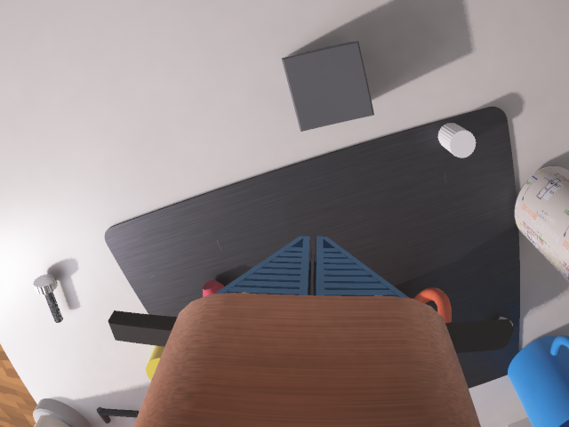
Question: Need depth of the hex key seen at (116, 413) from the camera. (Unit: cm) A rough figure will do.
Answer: Somewhere near 40 centimeters.

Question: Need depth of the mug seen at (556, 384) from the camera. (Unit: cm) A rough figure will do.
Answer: Somewhere near 28 centimeters.

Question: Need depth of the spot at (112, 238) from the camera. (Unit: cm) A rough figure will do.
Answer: Somewhere near 30 centimeters.

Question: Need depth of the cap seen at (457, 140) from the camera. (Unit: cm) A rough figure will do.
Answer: Somewhere near 23 centimeters.

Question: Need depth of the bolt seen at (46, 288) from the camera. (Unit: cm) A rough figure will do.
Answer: Somewhere near 31 centimeters.

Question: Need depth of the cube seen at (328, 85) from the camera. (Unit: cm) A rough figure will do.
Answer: Somewhere near 21 centimeters.

